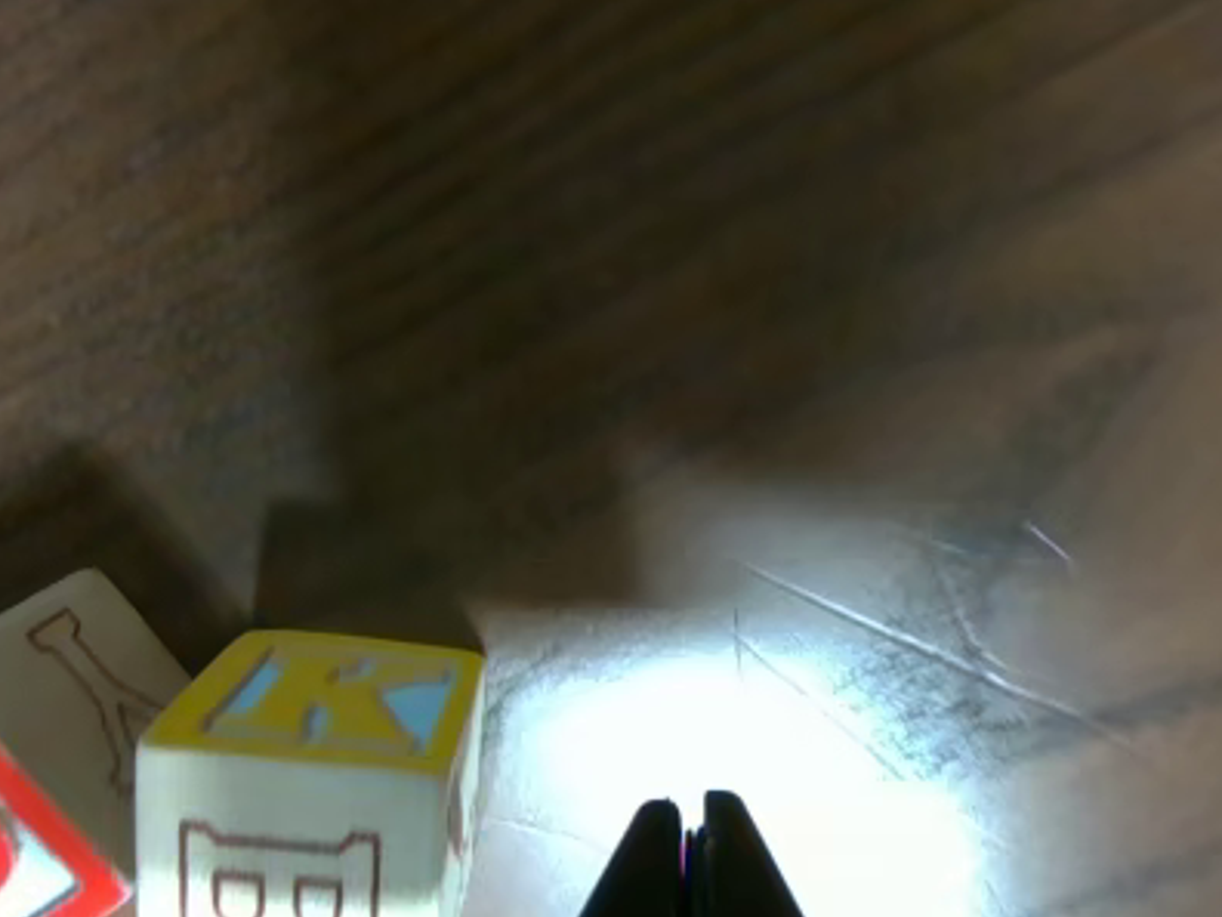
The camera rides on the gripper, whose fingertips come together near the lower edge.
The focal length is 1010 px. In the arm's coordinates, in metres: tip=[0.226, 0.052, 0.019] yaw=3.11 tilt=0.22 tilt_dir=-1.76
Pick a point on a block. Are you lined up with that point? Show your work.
Block: at (310, 751)
Where the gripper would land: (667, 733)
Offset right in the picture ≈ -0.034 m
Offset up in the picture ≈ 0.012 m
Picture right, in the arm's axes = (cos(yaw), sin(yaw)) = (cos(3.11), sin(3.11)) = (-1.000, 0.032)
Picture up, in the arm's axes = (-sin(yaw), cos(yaw)) = (-0.032, -1.000)
Move = offset right × picture right + offset up × picture up = -0.034 × (-1.000, 0.032) + 0.012 × (-0.032, -1.000) = (0.034, -0.013) m
New position = tip + move = (0.226, 0.052) + (0.034, -0.013) = (0.260, 0.039) m
Length of the move = √(0.034² + (-0.013)²) = 0.036 m
Lined up (within 0.02 m)? 0.036 ≥ 0.02, so no
